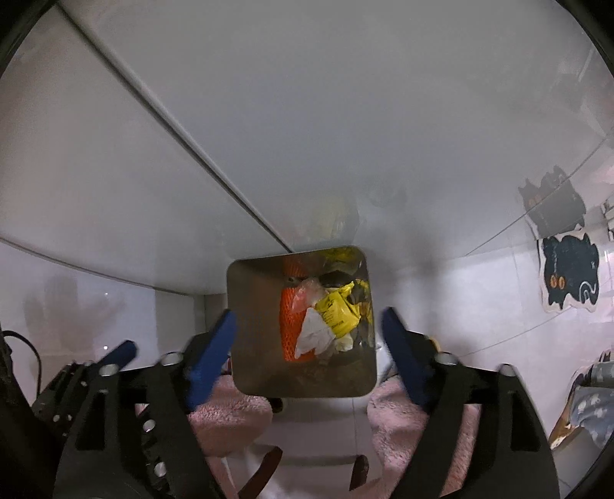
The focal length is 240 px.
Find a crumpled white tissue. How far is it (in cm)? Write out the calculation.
Location: (315, 334)
Opposite edges: (300, 331), (333, 342)
Span in the image = √((333 - 300)² + (342 - 331)²) = 35 px
True span ≈ 6.1 cm
Distance = focal length × true span / span in the image = 240 × 6.1 / 35 = 41.8 cm
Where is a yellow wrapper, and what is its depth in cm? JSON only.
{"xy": [338, 311], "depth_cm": 37.8}
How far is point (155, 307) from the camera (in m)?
0.468
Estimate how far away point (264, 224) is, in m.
0.226
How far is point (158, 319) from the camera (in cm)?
46.9
